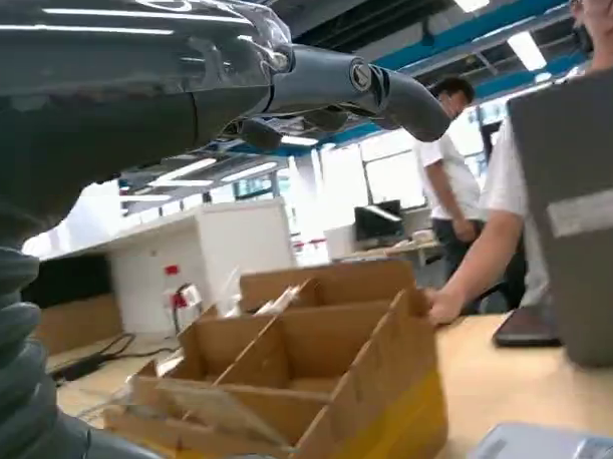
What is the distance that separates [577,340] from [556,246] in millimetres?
88

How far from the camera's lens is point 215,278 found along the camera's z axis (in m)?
0.686

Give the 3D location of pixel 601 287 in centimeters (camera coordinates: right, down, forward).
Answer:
(24.4, 4.8, 33.8)

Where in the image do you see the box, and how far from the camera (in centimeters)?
(303,359), 32.3 centimeters

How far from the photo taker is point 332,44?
12.557 feet

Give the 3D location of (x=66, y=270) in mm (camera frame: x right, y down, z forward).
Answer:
(-604, 104, 1134)

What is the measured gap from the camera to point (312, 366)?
0.318 metres

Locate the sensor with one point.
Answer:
[559, 449]

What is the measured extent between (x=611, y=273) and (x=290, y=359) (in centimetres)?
26.8

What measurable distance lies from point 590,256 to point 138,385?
372 millimetres

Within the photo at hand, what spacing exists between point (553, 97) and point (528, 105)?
18 millimetres

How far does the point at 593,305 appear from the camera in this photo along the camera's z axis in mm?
344

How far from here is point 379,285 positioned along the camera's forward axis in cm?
32.7

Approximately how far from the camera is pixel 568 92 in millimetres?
313

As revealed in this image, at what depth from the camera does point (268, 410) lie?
0.791 ft

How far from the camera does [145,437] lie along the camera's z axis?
282 mm
